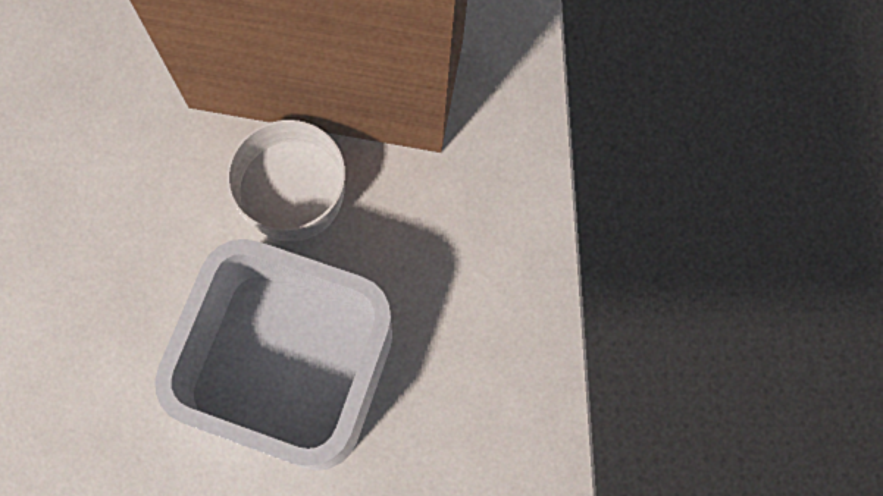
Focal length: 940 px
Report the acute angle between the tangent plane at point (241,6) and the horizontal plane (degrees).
90 deg.

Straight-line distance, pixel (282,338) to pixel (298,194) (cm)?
8.1 cm.

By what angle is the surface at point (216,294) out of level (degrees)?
90 deg.

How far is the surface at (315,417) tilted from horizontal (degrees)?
0 deg.

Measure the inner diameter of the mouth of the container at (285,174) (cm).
6.1 cm.

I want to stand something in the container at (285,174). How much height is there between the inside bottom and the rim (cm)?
2.4 cm.

